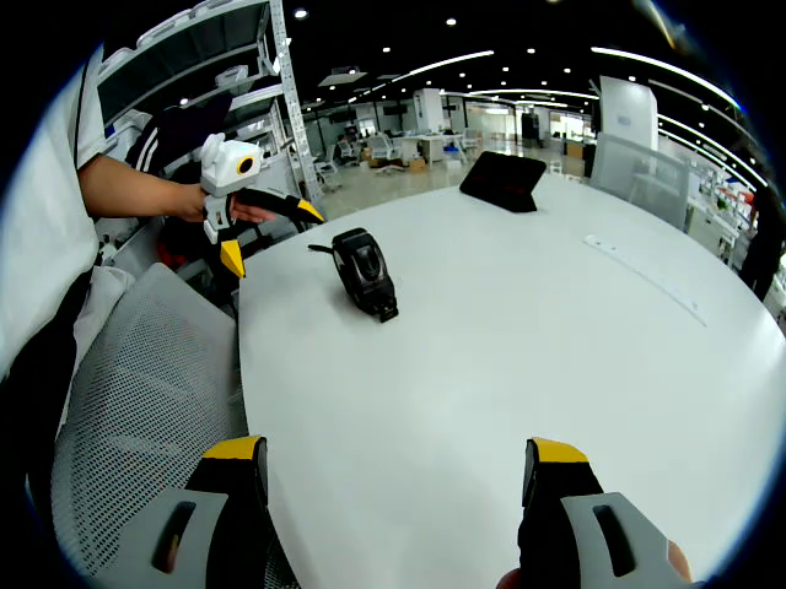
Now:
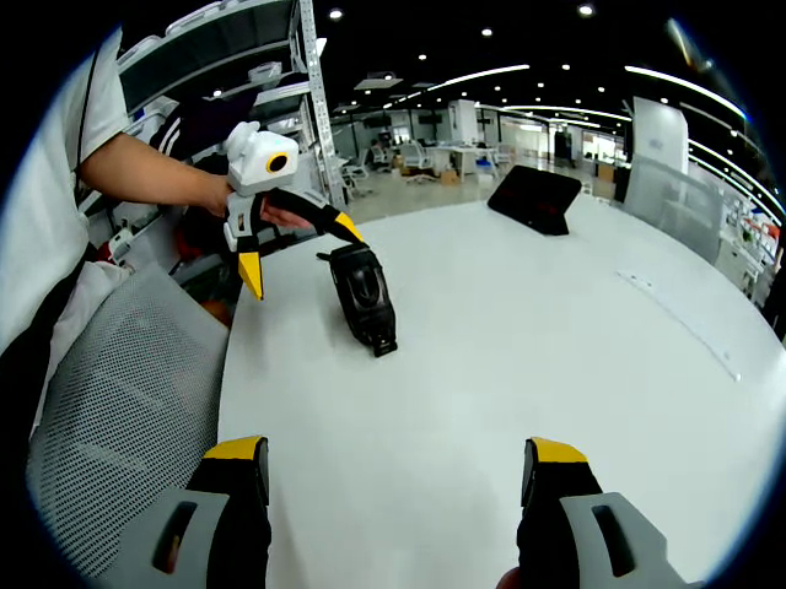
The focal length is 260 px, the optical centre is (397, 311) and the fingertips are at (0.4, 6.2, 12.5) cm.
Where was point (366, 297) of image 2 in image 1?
[370, 272]
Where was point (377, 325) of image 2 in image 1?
[380, 296]
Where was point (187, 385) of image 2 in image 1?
[205, 374]
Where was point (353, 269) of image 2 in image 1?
[356, 249]
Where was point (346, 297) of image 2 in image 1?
[350, 274]
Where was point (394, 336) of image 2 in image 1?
[395, 304]
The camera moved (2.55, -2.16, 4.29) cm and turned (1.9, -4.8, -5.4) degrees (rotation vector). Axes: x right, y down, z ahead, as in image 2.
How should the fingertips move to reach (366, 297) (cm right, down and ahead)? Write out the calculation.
In image 1: (370, 272)
Lens distortion: small
Corrected for the turn = (370, 272) rotated by (-1.9, 4.8, 5.4) degrees = (395, 280)
Shift in x = 395 − 366 = 29 px
Pixels from centre = 395 − 397 = -2 px
Depth = (focal length × move right − pixels from centre × move ahead) ÷ shift = (260 × 2.55 − (-2) × 4.29) ÷ 29 = (663 − (-8.58)) ÷ 29 = 671.58 ÷ 29 = 23.2 cm
Right of the camera = (x − centre x) × depth ÷ focal length = (366 − 397) × 23.2 ÷ 260 = -2.8 cm
Down from the camera = (y − centre y) × depth ÷ focal length = (297 − 311) × 23.2 ÷ 260 = -1.2 cm
From the fingertips = (right, down, depth) − fingertips = (-2.8, -1.2, 23.2) − (0.4, 6.2, 12.5) = (-3.2, -7.4, 10.7) cm
Is that point where the fingertips would close? no
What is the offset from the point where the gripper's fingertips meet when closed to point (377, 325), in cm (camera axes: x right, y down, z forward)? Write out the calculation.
In image 1: (380, 296)
Lens distortion: small
Corrected for the turn = (380, 296) rotated by (-1.9, 4.8, 5.4) degrees = (403, 304)
Shift in x = 403 − 377 = 26 px
Pixels from centre = 403 − 397 = 6 px
Depth = (focal length × move right − pixels from centre × move ahead) ÷ shift = (260 × 2.55 − 6 × 4.29) ÷ 26 = (663 − 25.74) ÷ 26 = 637.26 ÷ 26 = 24.5 cm
Right of the camera = (x − centre x) × depth ÷ focal length = (377 − 397) × 24.5 ÷ 260 = -1.9 cm
Down from the camera = (y − centre y) × depth ÷ focal length = (325 − 311) × 24.5 ÷ 260 = 1.3 cm
From the fingertips = (right, down, depth) − fingertips = (-1.9, 1.3, 24.5) − (0.4, 6.2, 12.5) = (-2.3, -4.9, 12.0) cm
Is that point where the fingertips would close? no
